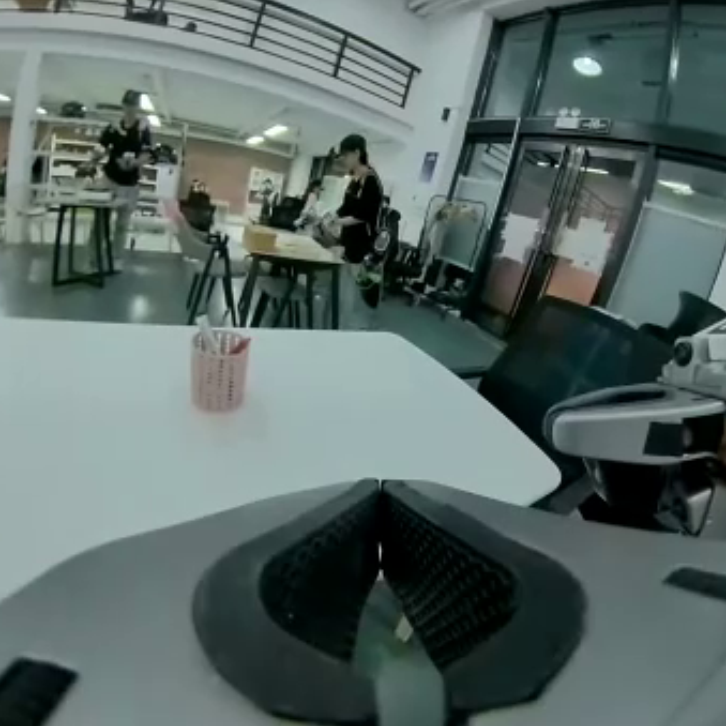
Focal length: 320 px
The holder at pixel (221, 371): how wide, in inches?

My estimate is 3.0 inches.

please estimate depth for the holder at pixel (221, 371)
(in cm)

Depth: 42.6 centimetres.

